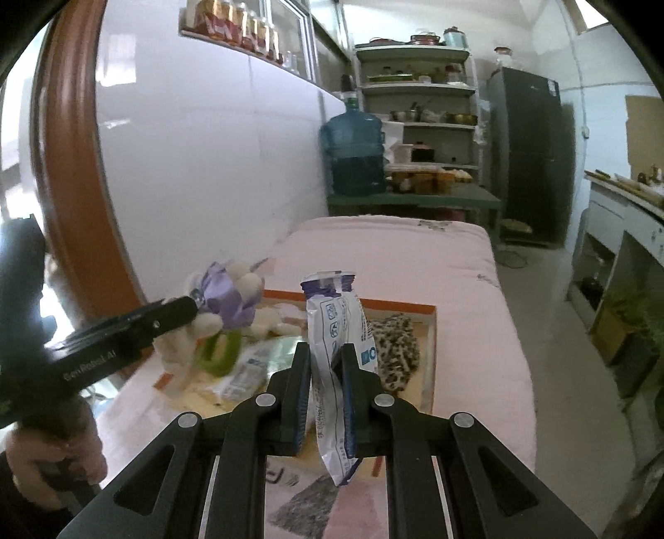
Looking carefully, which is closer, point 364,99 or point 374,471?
point 374,471

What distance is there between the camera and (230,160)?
49.9 cm

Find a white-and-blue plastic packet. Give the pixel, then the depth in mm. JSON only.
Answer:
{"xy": [332, 332], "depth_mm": 119}

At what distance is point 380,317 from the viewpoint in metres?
0.347

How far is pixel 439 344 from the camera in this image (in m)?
0.302

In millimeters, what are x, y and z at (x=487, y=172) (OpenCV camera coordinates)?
(1391, -965, 1762)

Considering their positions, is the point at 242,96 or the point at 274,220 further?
the point at 274,220

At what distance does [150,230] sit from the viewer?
331 millimetres

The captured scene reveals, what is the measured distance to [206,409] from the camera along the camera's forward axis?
0.246 meters

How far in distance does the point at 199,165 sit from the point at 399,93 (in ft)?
6.859

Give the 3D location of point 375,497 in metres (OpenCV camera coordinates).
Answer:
(0.040, 0.178, 0.156)

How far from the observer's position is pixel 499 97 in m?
1.259

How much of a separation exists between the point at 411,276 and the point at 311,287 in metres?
0.354

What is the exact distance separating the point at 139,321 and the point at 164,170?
1.142 feet

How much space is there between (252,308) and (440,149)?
232.6 centimetres

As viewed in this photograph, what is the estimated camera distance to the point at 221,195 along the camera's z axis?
1.610ft

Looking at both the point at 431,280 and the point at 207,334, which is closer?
the point at 207,334

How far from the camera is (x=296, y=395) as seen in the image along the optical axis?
0.083 m
